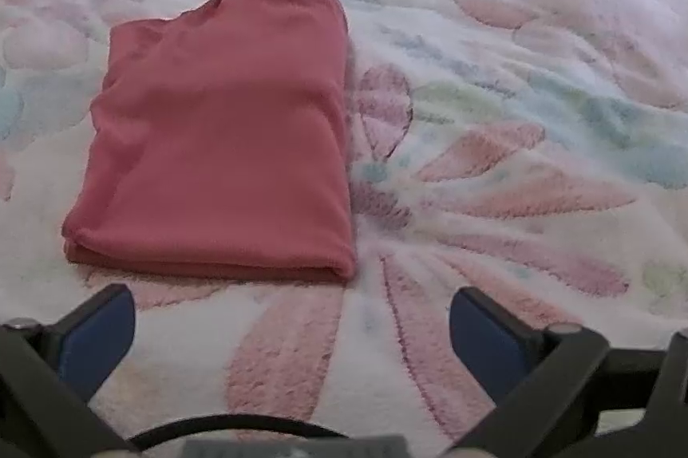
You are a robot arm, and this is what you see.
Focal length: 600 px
Do you know how wide the pink garment seen at (219,110) is? (Unit: cm) Roughly is fine. Tell me briefly. Answer: Approximately 18 centimetres.
Straight-line distance, the bedspread seen at (604,124) to the pink garment seen at (219,110)? (Unit: cm) Roughly is fine. Tell me briefly. Answer: Around 32 centimetres.
Estimate the distance from the camera to the pink garment seen at (219,110). (Unit: cm) Roughly is fine. Tell me briefly. Answer: Depth: 42 centimetres.
For this image, determine the depth of the bedspread seen at (604,124). (Unit: cm) Roughly is fine. Tell me briefly. Answer: It's roughly 46 centimetres from the lens.
